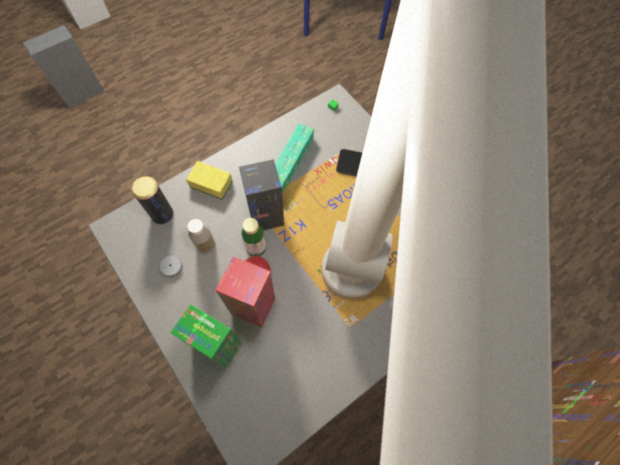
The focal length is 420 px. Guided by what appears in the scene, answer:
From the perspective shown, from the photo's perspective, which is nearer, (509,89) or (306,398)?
(509,89)

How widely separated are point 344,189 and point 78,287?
1.140 meters

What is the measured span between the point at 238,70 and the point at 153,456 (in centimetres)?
165.8

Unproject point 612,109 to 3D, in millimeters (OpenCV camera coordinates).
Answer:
(1438, -584, 1984)

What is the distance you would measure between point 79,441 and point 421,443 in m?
1.546

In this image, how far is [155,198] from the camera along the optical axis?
87.7cm

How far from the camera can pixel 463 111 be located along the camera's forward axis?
0.722 feet

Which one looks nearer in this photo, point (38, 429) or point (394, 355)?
point (394, 355)

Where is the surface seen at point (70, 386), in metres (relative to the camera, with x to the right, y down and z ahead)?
(-0.819, 0.527, 1.431)

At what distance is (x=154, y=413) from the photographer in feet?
4.608

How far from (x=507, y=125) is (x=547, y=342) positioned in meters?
0.109

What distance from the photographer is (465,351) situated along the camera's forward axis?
0.606ft

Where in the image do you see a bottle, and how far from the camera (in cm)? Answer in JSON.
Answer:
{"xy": [253, 237], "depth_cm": 86.3}

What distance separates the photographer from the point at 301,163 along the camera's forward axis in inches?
41.62

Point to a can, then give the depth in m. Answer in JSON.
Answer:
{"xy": [153, 200], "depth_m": 0.876}

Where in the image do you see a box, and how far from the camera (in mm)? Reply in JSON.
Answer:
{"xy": [207, 335], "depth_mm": 717}

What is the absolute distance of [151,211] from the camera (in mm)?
911

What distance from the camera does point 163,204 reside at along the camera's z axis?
917mm

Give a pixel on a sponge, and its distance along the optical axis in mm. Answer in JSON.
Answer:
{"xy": [209, 180], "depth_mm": 987}

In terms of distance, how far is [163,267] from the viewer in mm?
924

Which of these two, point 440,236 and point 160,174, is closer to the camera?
point 440,236
